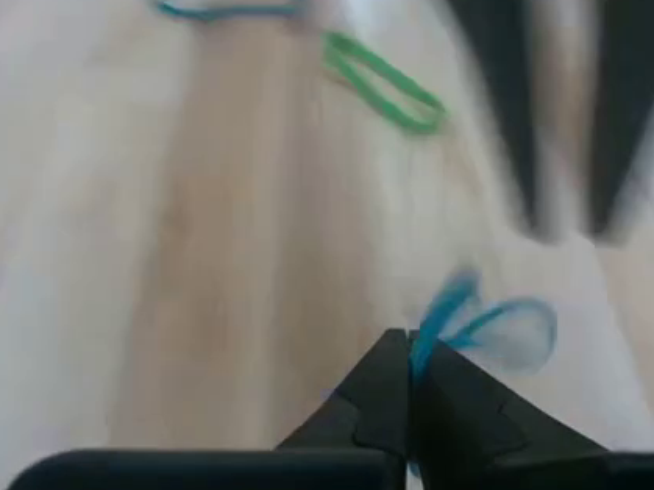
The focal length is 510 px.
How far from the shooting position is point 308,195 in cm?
20.5

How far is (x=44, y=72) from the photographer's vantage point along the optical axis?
9.03 inches

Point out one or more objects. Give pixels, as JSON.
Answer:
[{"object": "blue rubber band", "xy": [483, 323]}]

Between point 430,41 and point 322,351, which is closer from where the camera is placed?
point 322,351

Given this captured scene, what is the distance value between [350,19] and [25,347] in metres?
0.223

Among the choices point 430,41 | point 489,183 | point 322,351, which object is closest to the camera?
point 322,351

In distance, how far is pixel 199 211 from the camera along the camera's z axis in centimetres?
19.4

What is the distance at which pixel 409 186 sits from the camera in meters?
0.213

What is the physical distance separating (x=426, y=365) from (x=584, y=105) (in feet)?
0.738

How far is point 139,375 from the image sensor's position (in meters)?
0.156

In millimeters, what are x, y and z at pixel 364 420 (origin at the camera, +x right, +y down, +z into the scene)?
(5, 23, 65)

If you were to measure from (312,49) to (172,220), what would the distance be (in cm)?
12.5

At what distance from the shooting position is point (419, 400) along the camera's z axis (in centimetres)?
8.7

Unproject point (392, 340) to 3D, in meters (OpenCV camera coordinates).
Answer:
(0.013, 0.018, 0.097)

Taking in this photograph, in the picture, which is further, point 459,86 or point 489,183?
point 459,86

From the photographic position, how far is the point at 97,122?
0.707 ft

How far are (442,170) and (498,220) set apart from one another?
0.110 feet

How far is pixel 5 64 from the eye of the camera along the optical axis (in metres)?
0.230
